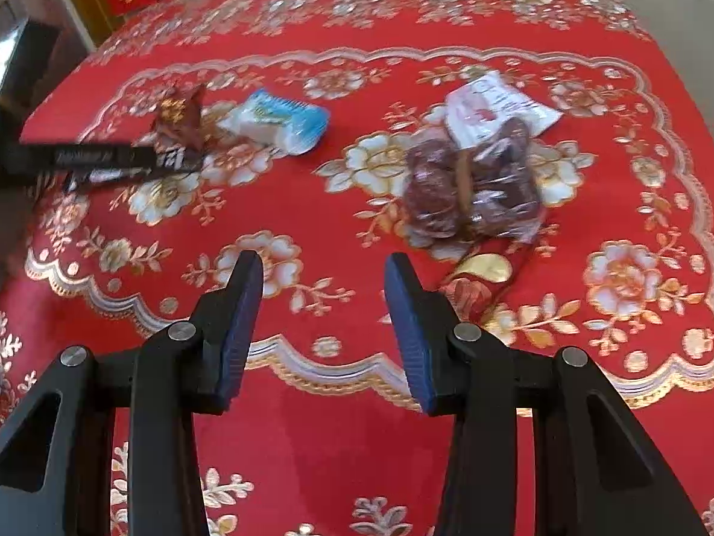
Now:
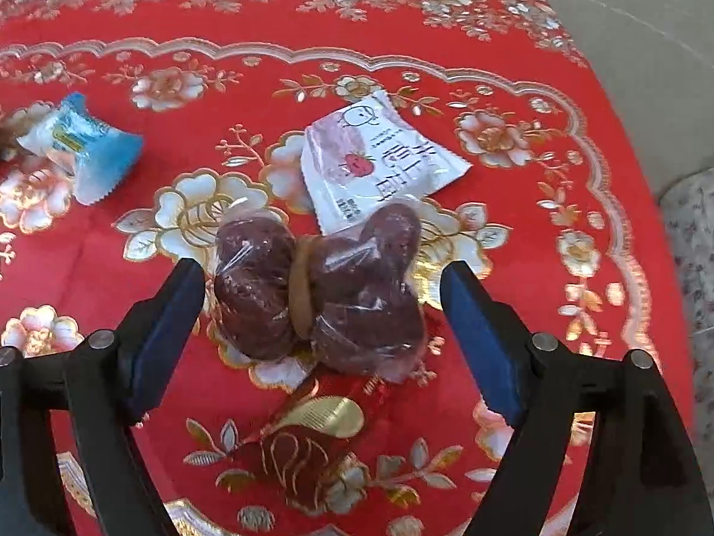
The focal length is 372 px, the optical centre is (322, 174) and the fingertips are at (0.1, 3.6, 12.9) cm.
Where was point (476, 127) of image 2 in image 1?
[564, 92]
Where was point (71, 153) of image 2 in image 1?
[277, 124]
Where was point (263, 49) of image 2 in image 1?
[401, 52]
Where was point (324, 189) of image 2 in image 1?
[467, 130]
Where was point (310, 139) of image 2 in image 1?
[452, 100]
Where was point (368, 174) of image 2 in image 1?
[494, 119]
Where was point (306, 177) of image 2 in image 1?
[452, 128]
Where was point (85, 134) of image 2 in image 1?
[287, 110]
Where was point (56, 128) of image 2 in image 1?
[258, 110]
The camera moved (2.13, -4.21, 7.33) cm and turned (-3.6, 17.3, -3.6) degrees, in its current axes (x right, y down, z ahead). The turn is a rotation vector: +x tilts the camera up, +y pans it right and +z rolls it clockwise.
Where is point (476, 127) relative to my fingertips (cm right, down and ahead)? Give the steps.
Same point in image 1: (564, 92)
Lens distortion: too large to triangulate
Depth ≈ 20.1 cm
Right of the camera ≈ 8.9 cm
Down from the camera ≈ -2.7 cm
Offset = (right, down, depth) − fingertips = (8.9, -2.7, 20.1) − (0.1, 3.6, 12.9) = (8.8, -6.3, 7.2) cm
Between the fingers? no
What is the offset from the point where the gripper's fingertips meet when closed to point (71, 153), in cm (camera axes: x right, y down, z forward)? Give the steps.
Same point in image 1: (277, 124)
Lens distortion: too large to triangulate
Depth ≈ 14.7 cm
Right of the camera ≈ -11.9 cm
Down from the camera ≈ -1.0 cm
Offset = (right, down, depth) − fingertips = (-11.9, -1.0, 14.7) − (0.1, 3.6, 12.9) = (-12.0, -4.6, 1.8) cm
Between the fingers? no
